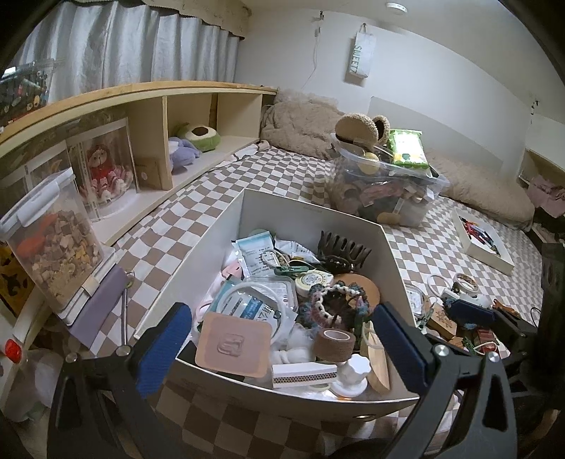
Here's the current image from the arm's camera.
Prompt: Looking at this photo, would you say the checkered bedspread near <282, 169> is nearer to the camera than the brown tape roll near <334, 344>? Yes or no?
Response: no

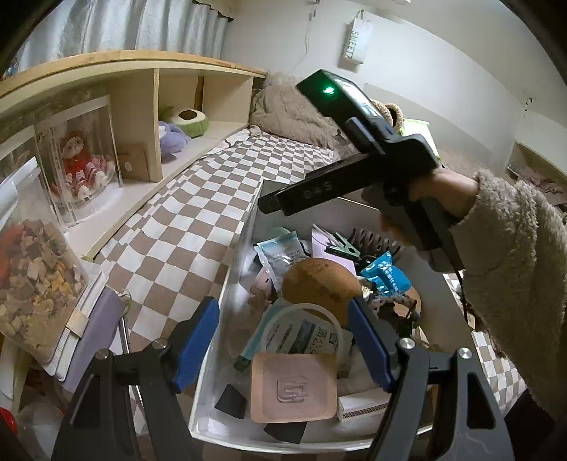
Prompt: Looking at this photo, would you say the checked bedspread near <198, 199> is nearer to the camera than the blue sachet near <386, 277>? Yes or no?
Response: no

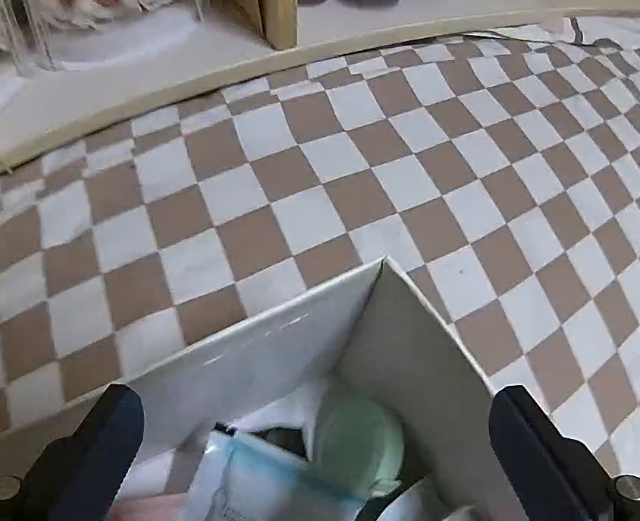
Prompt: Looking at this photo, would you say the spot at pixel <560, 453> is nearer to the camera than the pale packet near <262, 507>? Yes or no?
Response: yes

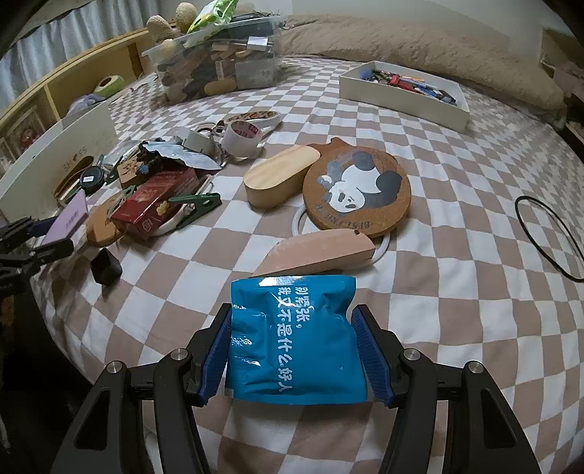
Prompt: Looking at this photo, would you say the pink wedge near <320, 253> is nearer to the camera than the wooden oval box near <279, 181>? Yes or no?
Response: yes

